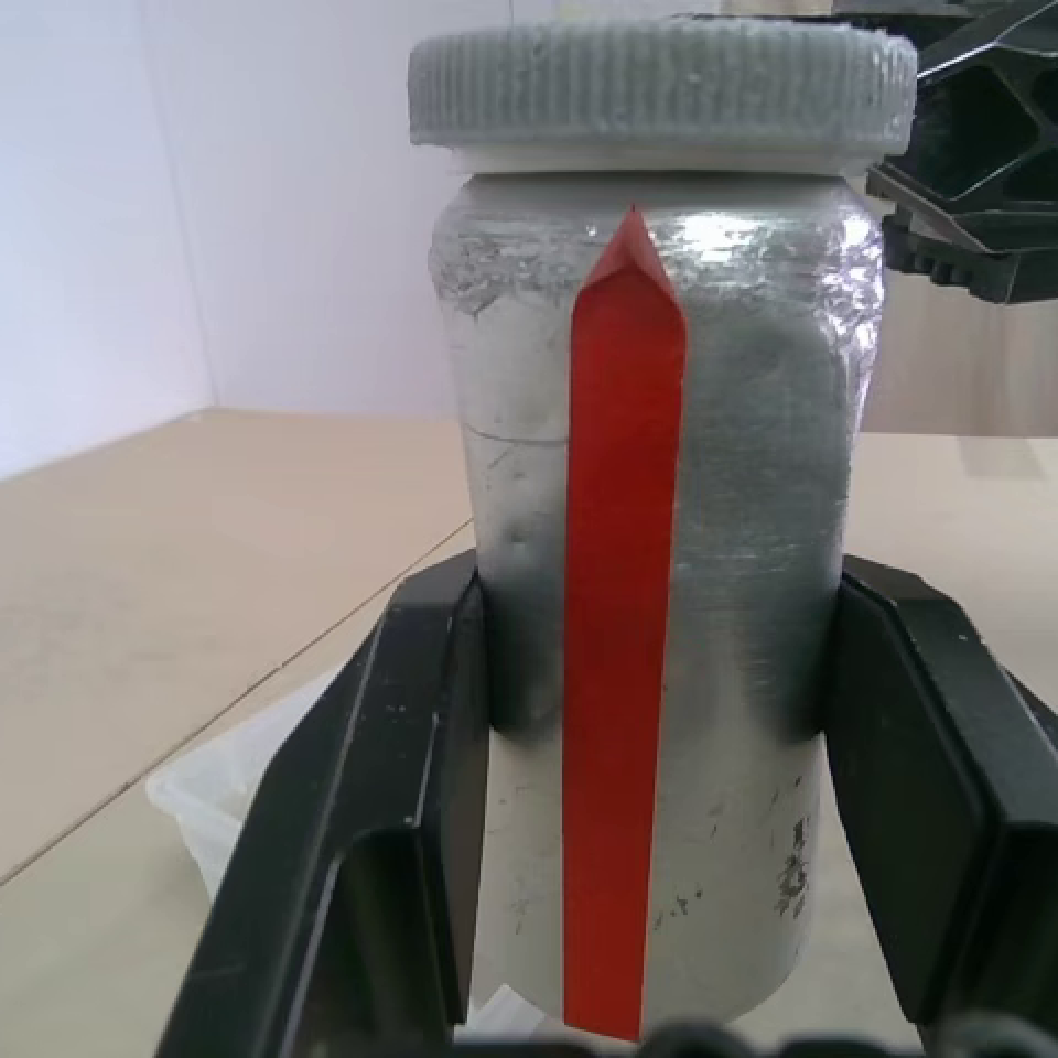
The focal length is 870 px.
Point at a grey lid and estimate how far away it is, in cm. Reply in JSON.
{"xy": [660, 84], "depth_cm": 6.4}
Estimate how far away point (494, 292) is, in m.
0.073
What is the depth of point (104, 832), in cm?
26.2
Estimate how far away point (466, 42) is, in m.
0.068
